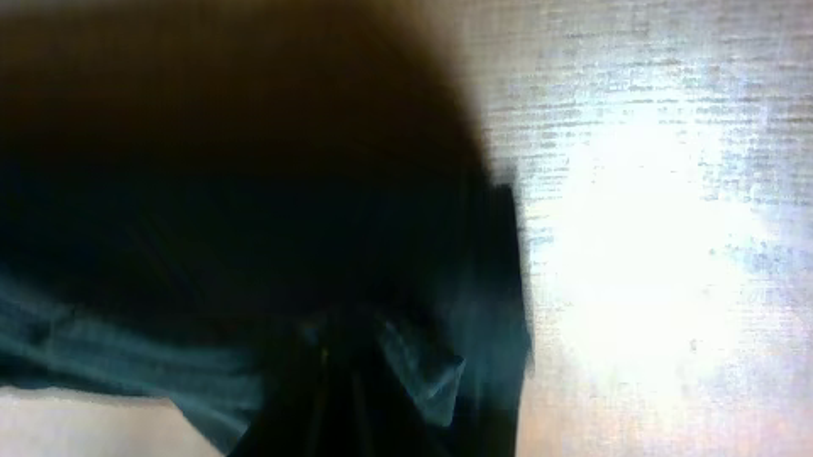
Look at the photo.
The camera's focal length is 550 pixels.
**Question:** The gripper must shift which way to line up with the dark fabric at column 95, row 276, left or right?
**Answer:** left

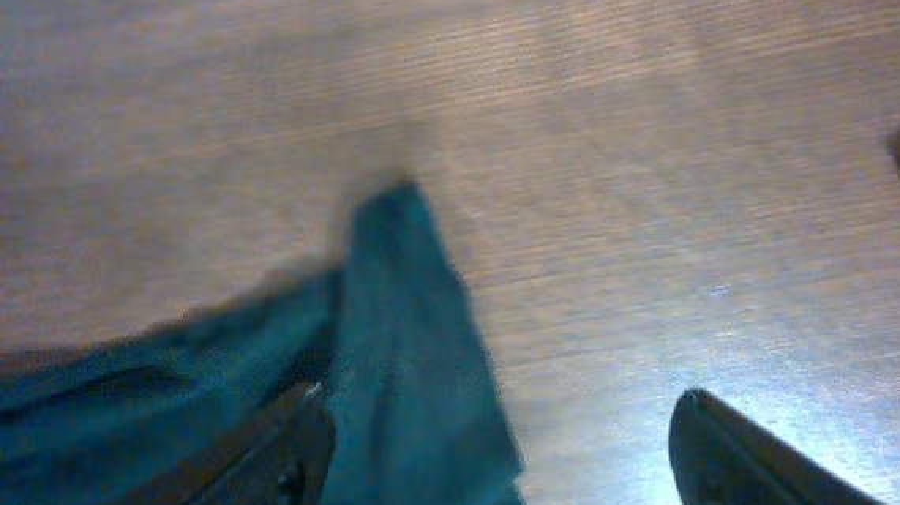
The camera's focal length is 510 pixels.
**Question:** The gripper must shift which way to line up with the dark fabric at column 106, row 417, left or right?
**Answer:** left

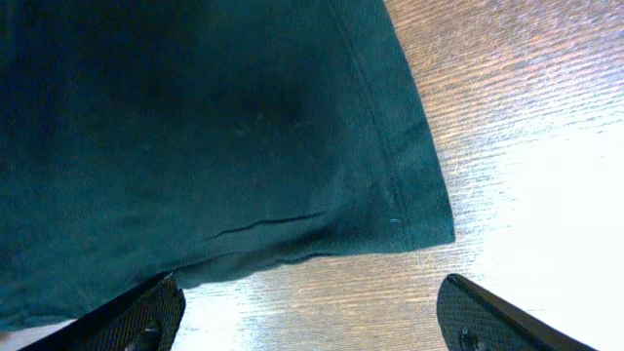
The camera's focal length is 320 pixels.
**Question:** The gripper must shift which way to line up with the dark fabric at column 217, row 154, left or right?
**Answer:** left

